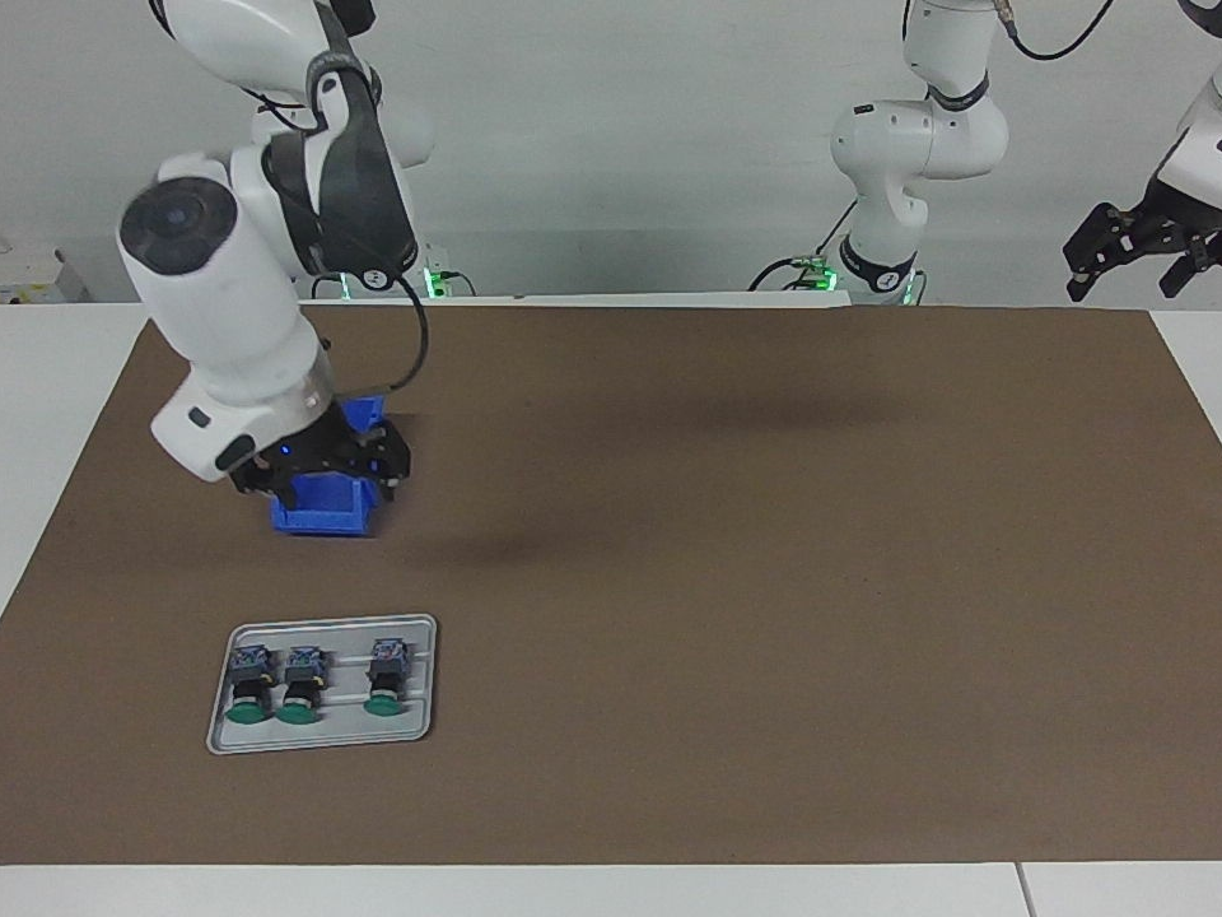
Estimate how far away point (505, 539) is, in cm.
99.4
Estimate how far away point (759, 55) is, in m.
1.56
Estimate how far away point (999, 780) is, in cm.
83.4
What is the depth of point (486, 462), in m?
1.07
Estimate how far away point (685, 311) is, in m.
1.24
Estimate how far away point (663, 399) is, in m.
1.14
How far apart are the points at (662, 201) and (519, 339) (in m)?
0.80
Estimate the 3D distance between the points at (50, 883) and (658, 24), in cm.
157.3
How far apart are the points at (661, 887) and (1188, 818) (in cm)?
55.6
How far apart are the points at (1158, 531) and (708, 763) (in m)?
0.68
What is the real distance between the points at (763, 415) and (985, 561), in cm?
34.6
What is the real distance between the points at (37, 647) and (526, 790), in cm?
59.0
